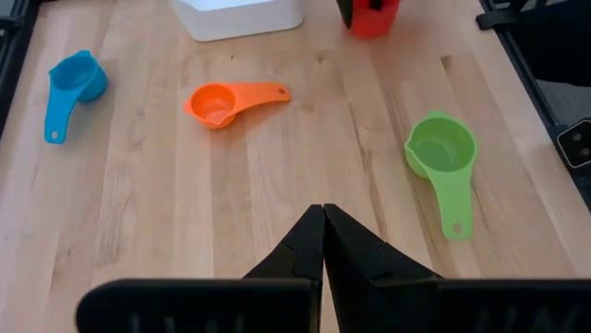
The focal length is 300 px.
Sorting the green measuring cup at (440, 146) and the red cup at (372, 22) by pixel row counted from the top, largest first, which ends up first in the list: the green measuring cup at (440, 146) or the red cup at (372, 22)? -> The green measuring cup.
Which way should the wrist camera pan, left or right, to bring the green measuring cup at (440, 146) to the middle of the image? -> Right.
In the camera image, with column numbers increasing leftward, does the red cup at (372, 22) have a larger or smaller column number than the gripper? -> Smaller.
